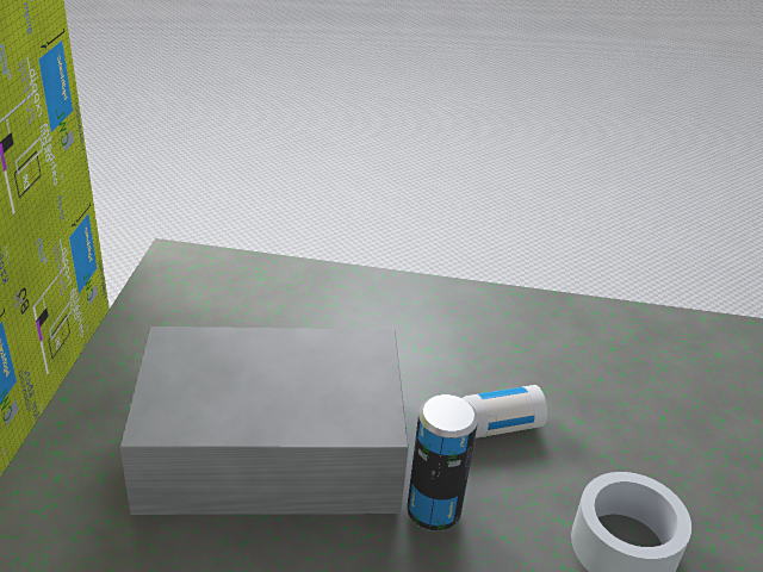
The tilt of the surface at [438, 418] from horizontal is 0°.
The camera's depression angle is 36°.
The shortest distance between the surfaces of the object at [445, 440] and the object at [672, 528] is 10.7 cm.
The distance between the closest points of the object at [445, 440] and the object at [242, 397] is 0.6 cm.
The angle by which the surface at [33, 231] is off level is 90°.
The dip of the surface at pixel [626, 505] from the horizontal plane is 90°.
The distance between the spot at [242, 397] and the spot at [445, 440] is 20.3 cm.
